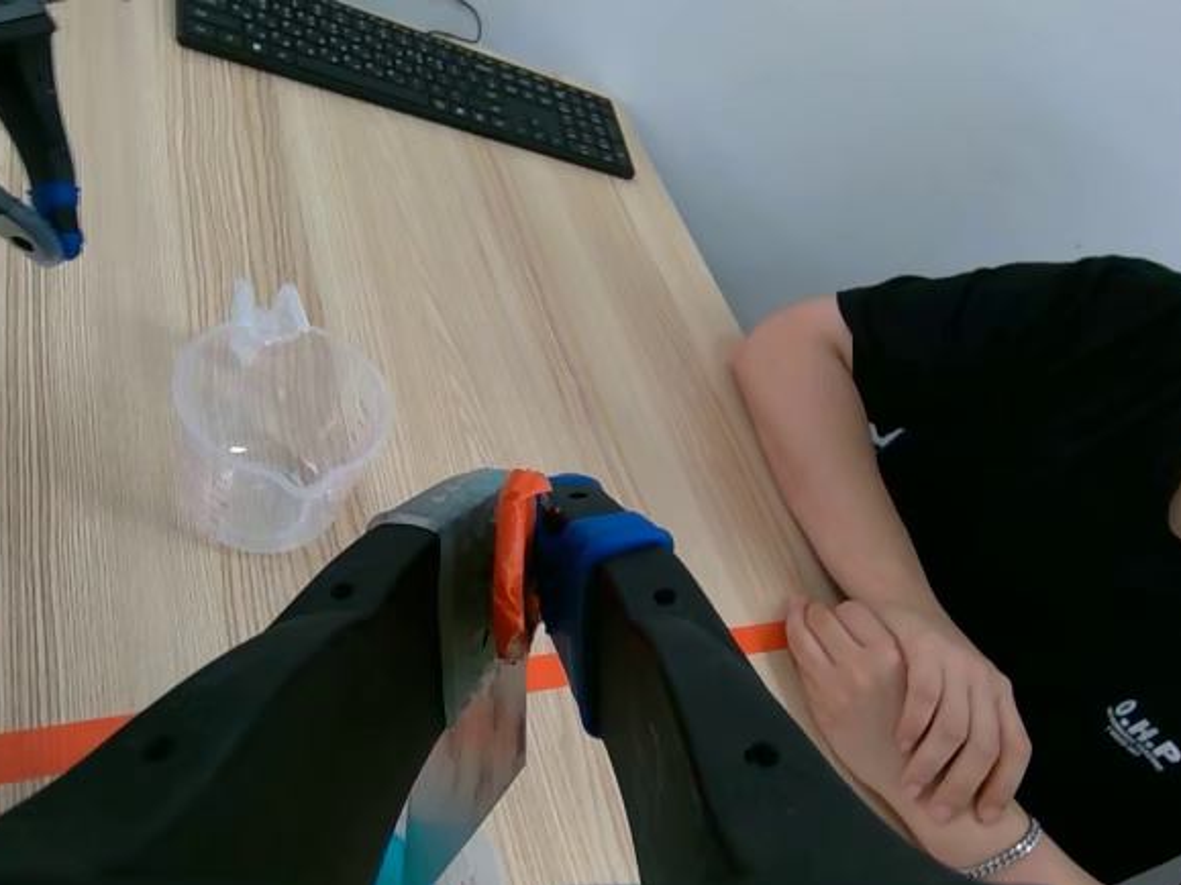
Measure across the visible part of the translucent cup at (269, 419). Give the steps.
Real size ≈ 11.0 cm
Opposite edges: (190, 517), (336, 339)
Size in the image = sqrt((336 - 190)^2 + (517 - 339)^2) = 230 px
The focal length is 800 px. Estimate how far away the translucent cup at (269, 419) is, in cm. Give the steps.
Distance from the camera = focal length * real size / size in the image = 800 * 11.0 / 230 = 38.3 cm
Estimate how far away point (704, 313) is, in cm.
73.6
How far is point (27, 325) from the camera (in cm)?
40.6
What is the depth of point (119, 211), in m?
0.475
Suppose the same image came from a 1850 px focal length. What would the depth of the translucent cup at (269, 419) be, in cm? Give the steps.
Distance from the camera = focal length * real size / size in the image = 1850 * 11.0 / 230 = 88.5 cm
